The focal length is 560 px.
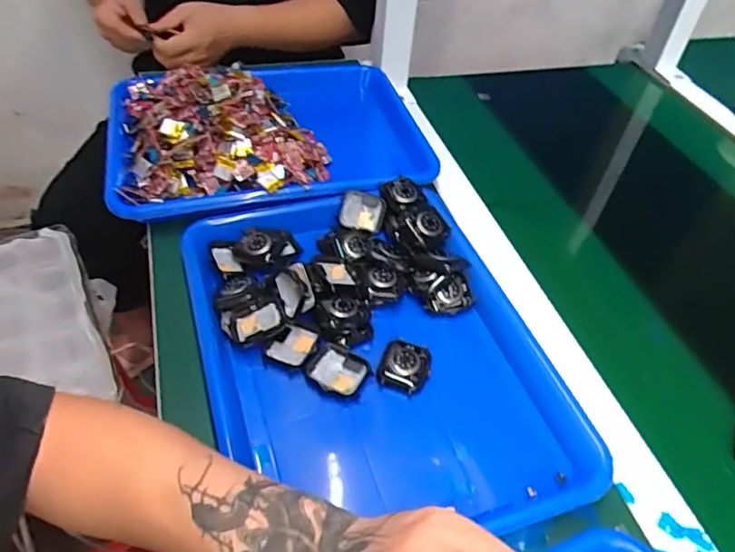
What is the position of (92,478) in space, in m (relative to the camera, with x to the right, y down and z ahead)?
(-0.152, 0.111, 0.308)

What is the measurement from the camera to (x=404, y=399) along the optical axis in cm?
42.8

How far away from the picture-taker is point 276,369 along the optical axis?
43.6 centimetres

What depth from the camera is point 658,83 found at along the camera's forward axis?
85.0 centimetres

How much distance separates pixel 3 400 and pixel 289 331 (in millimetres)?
198

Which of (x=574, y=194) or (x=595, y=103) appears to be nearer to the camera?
(x=595, y=103)

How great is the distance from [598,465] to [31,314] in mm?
686

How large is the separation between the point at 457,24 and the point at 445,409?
3.741 feet

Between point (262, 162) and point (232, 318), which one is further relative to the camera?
point (262, 162)

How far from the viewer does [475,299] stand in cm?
48.7

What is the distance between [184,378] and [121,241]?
559mm

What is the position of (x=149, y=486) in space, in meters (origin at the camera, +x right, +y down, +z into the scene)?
(-0.114, 0.110, 0.292)

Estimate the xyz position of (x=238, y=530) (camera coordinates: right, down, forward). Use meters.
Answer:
(-0.063, 0.124, 0.271)

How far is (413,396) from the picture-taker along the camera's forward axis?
0.43 m

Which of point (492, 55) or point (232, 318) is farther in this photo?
point (492, 55)

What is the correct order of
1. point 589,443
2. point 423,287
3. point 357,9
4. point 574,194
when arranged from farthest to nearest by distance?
point 574,194, point 357,9, point 423,287, point 589,443

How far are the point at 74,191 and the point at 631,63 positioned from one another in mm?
987

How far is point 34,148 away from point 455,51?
3.333ft

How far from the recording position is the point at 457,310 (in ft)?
1.59

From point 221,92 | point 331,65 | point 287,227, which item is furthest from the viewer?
point 331,65

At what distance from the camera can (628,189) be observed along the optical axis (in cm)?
97.6

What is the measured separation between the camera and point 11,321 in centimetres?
71.4

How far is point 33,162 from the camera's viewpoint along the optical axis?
51.20 inches
